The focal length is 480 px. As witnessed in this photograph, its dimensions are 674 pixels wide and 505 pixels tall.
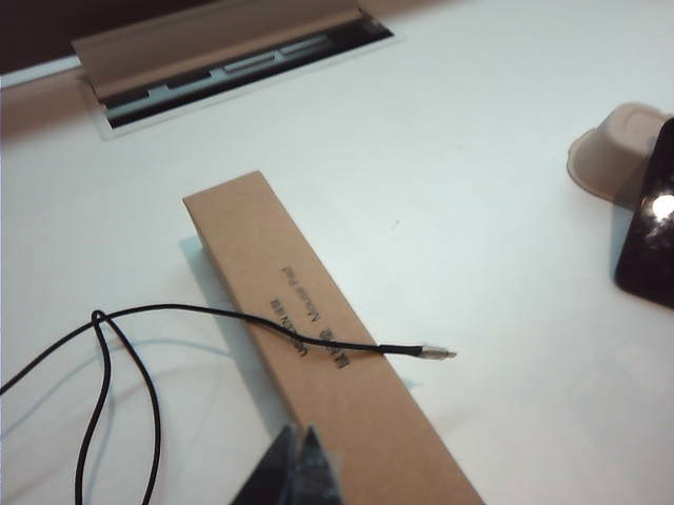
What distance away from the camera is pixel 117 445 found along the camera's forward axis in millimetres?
333

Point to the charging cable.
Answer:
(212, 309)

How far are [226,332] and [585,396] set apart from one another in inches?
10.87

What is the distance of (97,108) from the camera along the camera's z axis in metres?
0.56

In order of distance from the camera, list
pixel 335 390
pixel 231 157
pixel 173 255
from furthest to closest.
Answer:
pixel 231 157 → pixel 173 255 → pixel 335 390

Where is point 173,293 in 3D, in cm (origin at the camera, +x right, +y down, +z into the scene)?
(-14.7, 3.3, 40.7)

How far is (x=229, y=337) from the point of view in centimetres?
38.2

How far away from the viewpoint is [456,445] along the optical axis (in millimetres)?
333

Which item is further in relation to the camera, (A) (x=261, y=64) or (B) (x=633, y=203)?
(A) (x=261, y=64)

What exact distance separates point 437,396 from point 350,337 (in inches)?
3.73

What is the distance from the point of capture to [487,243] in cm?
43.8

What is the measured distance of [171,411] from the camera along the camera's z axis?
0.35 metres

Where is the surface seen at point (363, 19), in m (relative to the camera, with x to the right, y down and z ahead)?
(0.025, -0.331, 0.677)

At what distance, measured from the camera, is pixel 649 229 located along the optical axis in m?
0.41

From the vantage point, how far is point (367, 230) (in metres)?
0.45

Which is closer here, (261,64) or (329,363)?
(329,363)

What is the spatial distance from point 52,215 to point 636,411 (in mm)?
525

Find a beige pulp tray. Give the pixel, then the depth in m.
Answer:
(616, 158), 0.455 m
